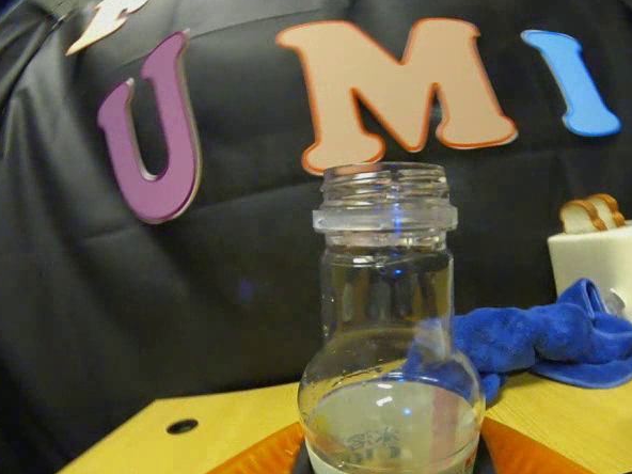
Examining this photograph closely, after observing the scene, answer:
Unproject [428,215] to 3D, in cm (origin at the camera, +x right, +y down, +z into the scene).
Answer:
(2.7, -0.6, 8.1)

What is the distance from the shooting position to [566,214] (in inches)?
15.46

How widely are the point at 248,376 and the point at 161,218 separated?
12.40 inches

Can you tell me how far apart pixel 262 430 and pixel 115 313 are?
0.357 metres

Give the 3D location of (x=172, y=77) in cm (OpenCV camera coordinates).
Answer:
(-21.8, -25.7, 41.0)

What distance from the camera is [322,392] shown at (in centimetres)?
8.8

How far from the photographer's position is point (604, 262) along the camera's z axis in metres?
0.291

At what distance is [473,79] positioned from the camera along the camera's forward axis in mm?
458

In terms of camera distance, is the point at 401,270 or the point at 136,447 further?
the point at 136,447

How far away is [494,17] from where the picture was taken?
459 millimetres

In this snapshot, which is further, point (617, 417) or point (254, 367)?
point (254, 367)

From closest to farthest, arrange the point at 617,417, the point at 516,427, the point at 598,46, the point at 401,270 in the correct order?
the point at 401,270 < the point at 617,417 < the point at 516,427 < the point at 598,46

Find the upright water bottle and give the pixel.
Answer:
(388,379)

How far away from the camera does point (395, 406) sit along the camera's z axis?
3.00 inches

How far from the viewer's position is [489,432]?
9.1 centimetres

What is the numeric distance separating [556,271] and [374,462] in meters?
0.500

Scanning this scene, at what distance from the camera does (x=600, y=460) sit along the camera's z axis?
0.400 ft

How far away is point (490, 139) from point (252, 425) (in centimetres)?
57.8
